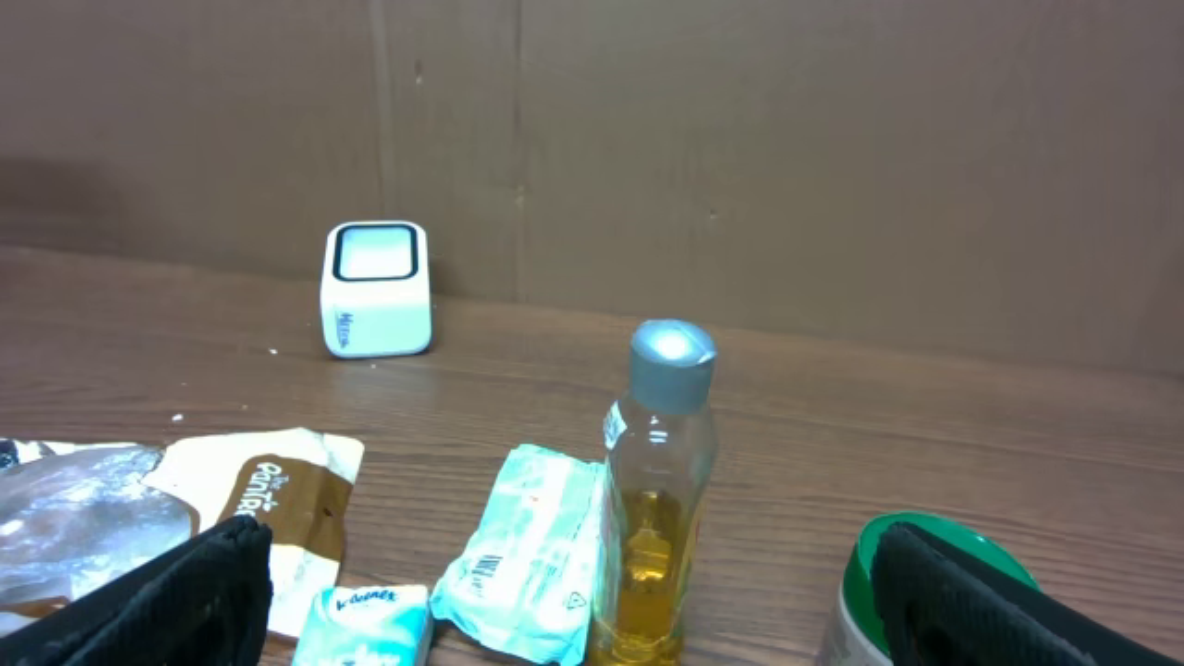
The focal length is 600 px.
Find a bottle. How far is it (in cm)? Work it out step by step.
Position in the image: (659, 426)
Edge pixels: (603, 490), (699, 497)
Size in pixels = √((699 - 603)² + (497 - 490)²) = 96 px
Physical size ≈ 3.6 cm
Depth = focal length · physical size / size in pixels = 600 · 3.6 / 96 = 22.5 cm
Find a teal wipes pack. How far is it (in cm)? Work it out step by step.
Position in the image: (367, 628)
Edge pixels: (304, 625), (430, 625)
Size in pixels = 430 - 304 = 126 px
Physical size ≈ 5.5 cm
Depth = focal length · physical size / size in pixels = 600 · 5.5 / 126 = 26.2 cm
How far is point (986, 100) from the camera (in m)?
0.496
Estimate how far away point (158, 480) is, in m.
0.329
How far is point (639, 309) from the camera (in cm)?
63.0
